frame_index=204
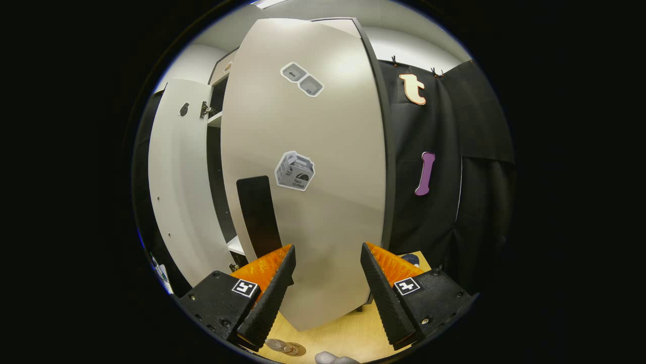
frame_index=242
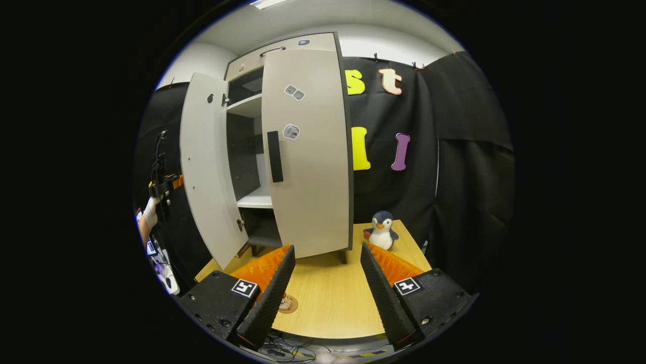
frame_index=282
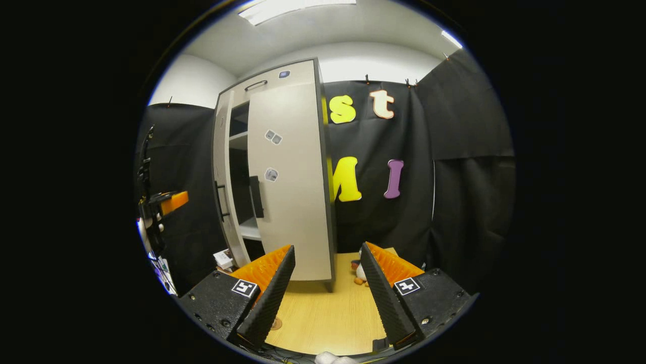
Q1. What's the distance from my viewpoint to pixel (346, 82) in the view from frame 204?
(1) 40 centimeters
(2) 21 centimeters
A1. (2) 21 centimeters

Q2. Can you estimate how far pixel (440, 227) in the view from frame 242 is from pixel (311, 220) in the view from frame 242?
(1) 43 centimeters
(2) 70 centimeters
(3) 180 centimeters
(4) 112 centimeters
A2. (4) 112 centimeters

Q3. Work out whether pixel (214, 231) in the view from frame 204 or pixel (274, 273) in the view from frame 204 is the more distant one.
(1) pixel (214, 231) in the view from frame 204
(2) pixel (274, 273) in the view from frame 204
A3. (1) pixel (214, 231) in the view from frame 204

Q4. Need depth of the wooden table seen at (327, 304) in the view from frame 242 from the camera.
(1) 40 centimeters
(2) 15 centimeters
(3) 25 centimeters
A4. (1) 40 centimeters

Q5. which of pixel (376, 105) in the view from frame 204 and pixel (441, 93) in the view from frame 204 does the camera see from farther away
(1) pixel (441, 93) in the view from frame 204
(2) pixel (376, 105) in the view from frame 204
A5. (1) pixel (441, 93) in the view from frame 204

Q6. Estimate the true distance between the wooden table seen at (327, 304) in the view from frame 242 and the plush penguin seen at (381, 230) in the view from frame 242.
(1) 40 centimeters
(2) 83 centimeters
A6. (1) 40 centimeters

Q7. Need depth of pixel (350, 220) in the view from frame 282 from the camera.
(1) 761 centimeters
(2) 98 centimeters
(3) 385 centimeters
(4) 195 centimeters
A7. (2) 98 centimeters

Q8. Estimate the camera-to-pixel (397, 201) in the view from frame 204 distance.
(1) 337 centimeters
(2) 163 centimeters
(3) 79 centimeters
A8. (3) 79 centimeters

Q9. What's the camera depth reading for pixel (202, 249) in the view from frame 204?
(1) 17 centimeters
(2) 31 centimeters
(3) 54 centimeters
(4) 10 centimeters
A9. (2) 31 centimeters

